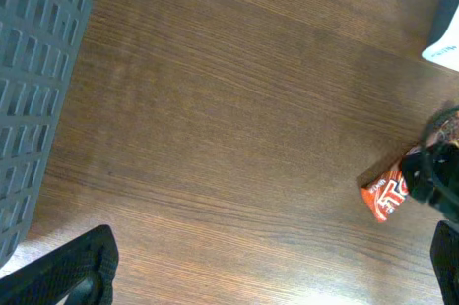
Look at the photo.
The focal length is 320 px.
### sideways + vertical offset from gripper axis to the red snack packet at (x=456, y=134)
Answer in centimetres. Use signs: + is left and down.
(-24.2, 12.3)

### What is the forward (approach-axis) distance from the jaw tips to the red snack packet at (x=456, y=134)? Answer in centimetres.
31.3

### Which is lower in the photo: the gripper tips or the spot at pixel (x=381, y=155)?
the gripper tips

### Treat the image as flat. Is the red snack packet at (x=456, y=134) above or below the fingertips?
above

